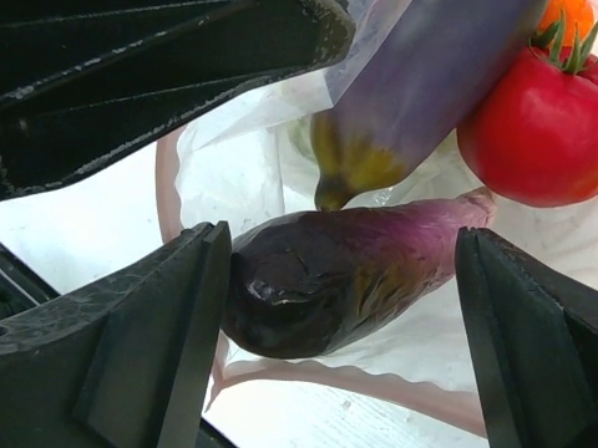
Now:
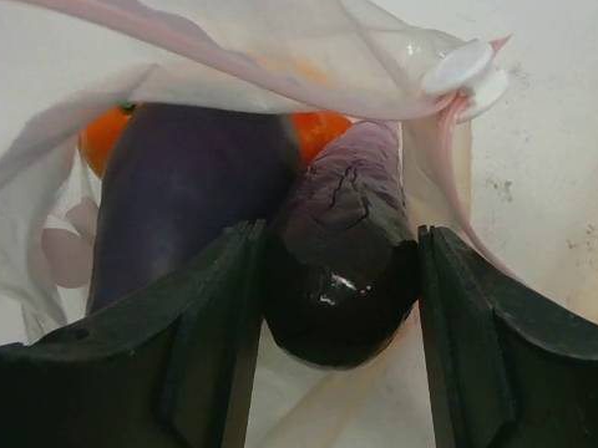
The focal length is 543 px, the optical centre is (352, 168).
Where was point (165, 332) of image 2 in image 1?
on the gripper
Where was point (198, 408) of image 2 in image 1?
on the gripper
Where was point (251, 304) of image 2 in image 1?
on the gripper
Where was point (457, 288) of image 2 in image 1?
on the gripper
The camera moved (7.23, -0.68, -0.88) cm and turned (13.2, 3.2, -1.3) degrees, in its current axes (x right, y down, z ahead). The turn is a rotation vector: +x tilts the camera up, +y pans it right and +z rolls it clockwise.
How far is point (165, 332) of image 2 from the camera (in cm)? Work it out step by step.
Match in image 1: it moves with the camera, so can't triangulate
Depth by eye ≈ 7.3 cm
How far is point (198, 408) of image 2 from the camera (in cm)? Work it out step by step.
Match in image 1: it moves with the camera, so can't triangulate
Depth by eye ≈ 8.3 cm
